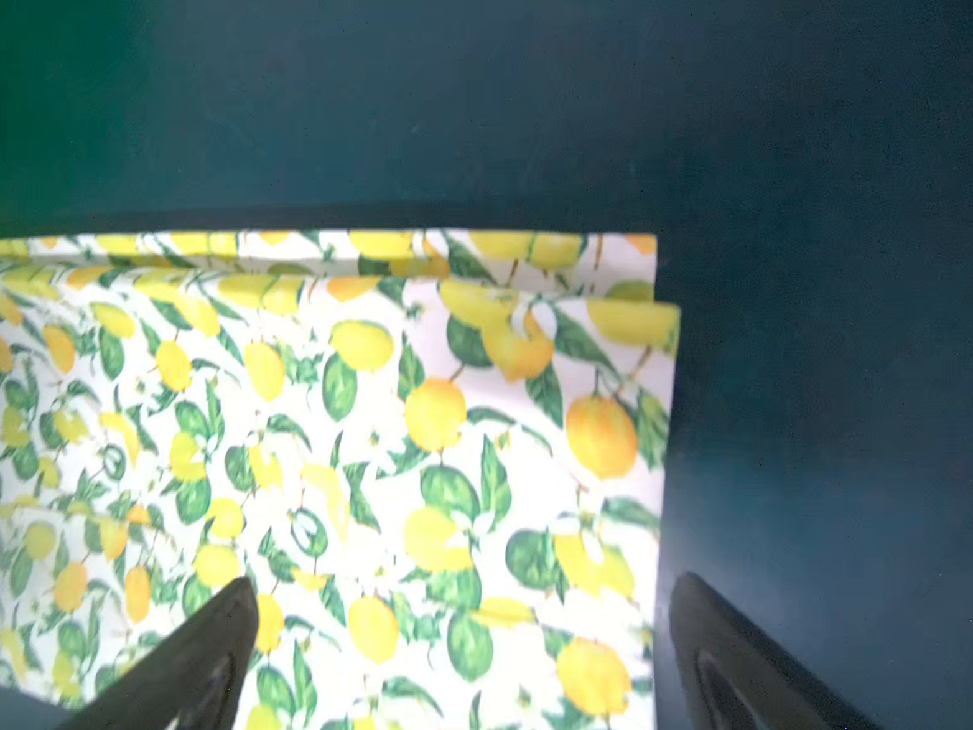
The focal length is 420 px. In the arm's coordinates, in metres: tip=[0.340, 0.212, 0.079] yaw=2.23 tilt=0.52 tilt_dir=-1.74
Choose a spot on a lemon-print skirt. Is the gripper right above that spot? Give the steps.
Lemon-print skirt: pixel (364, 418)
Where the gripper would land: (502, 516)
Gap right in the image ≈ -0.052 m
Gap up in the image ≈ 0.026 m
Image right, in the arm's axes = (cos(yaw), sin(yaw)) = (cos(2.23), sin(2.23)) = (-0.612, 0.790)
Image up, in the arm's axes = (-sin(yaw), cos(yaw)) = (-0.790, -0.612)
Move = gap right × image right + gap up × image up = -0.052 × (-0.612, 0.790) + 0.026 × (-0.790, -0.612) = (0.011, -0.057) m
New position = tip + move = (0.340, 0.212) + (0.011, -0.057) = (0.351, 0.155) m
Distance to move = √(0.011² + (-0.057)²) = 0.058 m
Lined up (within 0.02 m)? 0.058 ≥ 0.02, so no
